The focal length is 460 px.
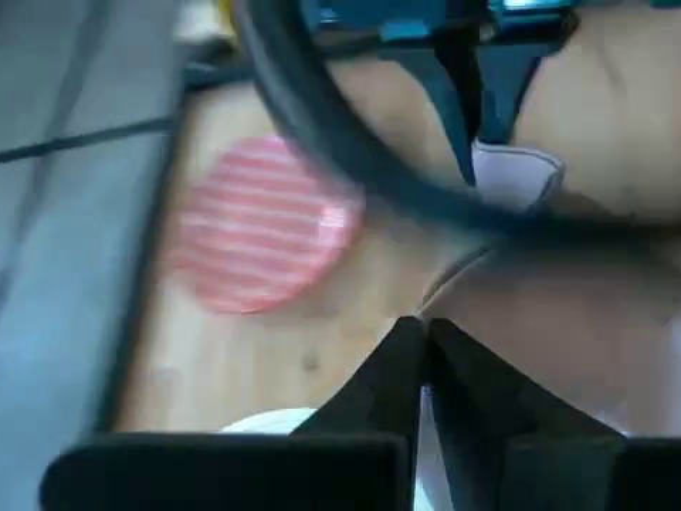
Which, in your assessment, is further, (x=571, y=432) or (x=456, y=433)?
(x=456, y=433)

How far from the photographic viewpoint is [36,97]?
2430 mm

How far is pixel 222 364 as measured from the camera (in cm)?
45.9

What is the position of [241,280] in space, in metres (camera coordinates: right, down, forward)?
(-0.102, 0.026, 0.491)

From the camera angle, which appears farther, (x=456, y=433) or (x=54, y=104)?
(x=54, y=104)

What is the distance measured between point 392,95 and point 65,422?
4.938 ft

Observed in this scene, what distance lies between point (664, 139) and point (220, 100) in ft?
1.703

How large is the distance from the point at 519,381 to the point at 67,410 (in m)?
1.754

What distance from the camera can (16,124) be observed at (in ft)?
7.834

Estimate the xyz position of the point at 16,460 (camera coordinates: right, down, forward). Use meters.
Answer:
(-1.001, 0.637, 1.500)

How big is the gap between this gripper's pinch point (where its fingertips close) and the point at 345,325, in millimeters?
322

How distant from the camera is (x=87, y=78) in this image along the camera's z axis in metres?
2.345

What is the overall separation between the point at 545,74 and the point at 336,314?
32.2 cm

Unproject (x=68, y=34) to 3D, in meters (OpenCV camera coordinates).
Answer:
(-1.450, -1.184, 2.591)

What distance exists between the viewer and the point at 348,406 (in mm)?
65

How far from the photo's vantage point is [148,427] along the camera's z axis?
462 mm

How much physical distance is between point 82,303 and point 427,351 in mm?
1851

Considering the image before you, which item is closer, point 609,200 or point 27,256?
point 609,200

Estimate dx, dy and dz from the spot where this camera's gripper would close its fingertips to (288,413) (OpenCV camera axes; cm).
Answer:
(-6.5, 12.0, 30.4)

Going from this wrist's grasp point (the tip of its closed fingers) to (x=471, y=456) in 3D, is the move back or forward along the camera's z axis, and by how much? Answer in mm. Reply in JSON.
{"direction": "back", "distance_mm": 38}

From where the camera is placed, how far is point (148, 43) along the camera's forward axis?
2.292 m

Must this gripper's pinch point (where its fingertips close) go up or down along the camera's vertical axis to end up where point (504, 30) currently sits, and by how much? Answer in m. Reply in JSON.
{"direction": "up", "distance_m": 0.103}

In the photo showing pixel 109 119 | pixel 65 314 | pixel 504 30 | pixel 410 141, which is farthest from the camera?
pixel 109 119

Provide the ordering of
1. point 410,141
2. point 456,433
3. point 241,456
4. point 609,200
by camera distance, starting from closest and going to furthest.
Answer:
1. point 241,456
2. point 456,433
3. point 609,200
4. point 410,141

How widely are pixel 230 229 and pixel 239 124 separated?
0.505ft

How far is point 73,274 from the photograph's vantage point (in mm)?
1775

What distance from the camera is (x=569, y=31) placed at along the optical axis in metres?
0.162
